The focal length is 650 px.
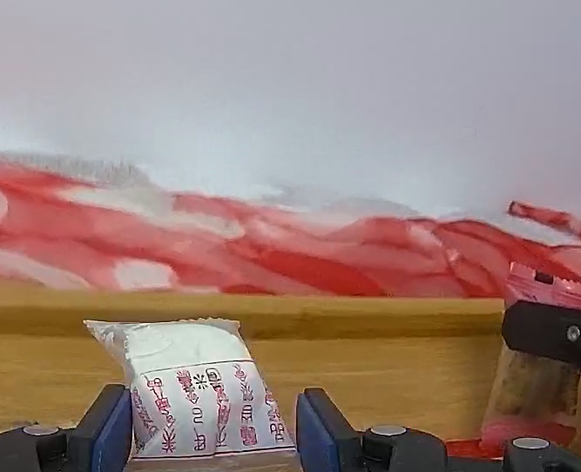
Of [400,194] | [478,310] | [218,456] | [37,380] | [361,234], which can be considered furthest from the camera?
[400,194]

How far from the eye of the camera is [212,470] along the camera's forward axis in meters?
0.139

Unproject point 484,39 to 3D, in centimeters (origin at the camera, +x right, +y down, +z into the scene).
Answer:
(15.3, -15.2, 47.5)

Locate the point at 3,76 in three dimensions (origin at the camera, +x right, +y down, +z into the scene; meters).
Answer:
(-0.202, -0.115, 0.421)

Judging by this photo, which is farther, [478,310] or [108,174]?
[108,174]

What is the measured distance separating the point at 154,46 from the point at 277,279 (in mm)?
198

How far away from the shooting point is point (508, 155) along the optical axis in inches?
21.22

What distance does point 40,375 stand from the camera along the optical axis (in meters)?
0.237

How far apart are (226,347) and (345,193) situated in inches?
14.91

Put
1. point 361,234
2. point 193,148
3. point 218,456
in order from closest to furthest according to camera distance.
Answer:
1. point 218,456
2. point 361,234
3. point 193,148

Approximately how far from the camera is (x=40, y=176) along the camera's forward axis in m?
0.396

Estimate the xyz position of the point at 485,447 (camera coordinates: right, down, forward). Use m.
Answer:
(0.079, 0.083, 0.241)

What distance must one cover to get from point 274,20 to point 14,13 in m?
0.182

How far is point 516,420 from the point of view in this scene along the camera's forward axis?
9.11 inches

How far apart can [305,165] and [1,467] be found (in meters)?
0.438

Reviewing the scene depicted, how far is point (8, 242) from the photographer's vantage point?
31.6 centimetres

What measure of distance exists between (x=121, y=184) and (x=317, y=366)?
21.0cm

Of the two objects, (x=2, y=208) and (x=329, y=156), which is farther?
(x=329, y=156)

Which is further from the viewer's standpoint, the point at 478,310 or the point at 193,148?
the point at 193,148

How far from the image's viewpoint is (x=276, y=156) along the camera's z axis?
49.9 cm

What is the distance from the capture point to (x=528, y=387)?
0.742 ft

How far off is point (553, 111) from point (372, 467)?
1.616 feet

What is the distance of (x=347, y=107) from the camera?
488mm
